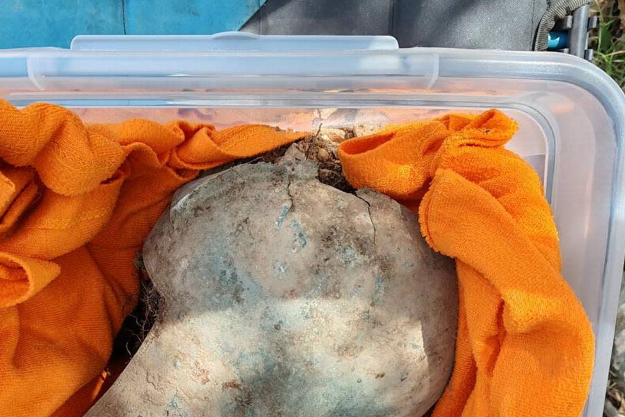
> How long is the plastic latch at [231, 62]? No need to be exact.
0.24 m
> I'd like the distance from the camera to the plastic latch at [231, 62]. No need to be exact.
0.57 m
